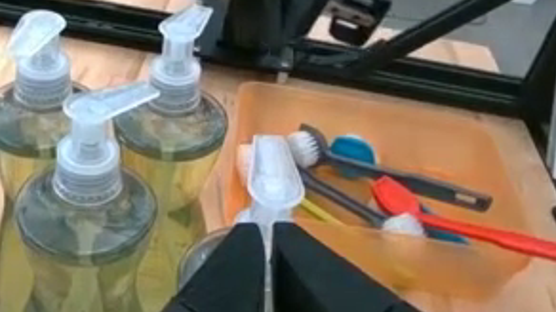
- How far is point x=499, y=286 beyond point x=174, y=21 as seen from the camera?
- Point x=499, y=286 is farther from the camera than point x=174, y=21 by 230 millimetres.
- Okay, point x=516, y=27 versus point x=360, y=177: which one's closer to the camera?
- Between point x=360, y=177 and point x=516, y=27, the nearer to the camera turns out to be point x=360, y=177.
- Compute the depth of point x=61, y=25 in camera coordinates.
- Judging by eye, point x=61, y=25 is 281 millimetres from the camera.
- Estimate depth: point x=385, y=181.
- The depth of point x=385, y=181 is 592 millimetres.
- Estimate depth: point x=360, y=128.
- The estimated depth of point x=360, y=128 from the camera is 663 millimetres.
